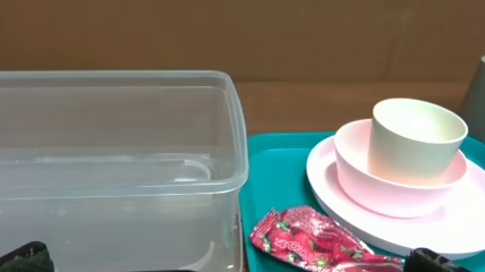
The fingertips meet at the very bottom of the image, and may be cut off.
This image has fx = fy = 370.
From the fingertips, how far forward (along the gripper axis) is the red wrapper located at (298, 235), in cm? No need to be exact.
16 cm.
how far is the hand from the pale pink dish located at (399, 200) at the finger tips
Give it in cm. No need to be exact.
27 cm.
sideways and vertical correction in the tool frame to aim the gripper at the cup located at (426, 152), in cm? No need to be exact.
16 cm right / 7 cm down.
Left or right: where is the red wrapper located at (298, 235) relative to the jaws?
Right.
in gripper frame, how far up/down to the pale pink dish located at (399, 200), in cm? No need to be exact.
12 cm down.
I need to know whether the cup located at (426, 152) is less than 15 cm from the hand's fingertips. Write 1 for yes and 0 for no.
0
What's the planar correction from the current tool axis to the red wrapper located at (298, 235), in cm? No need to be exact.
6 cm right / 13 cm down.
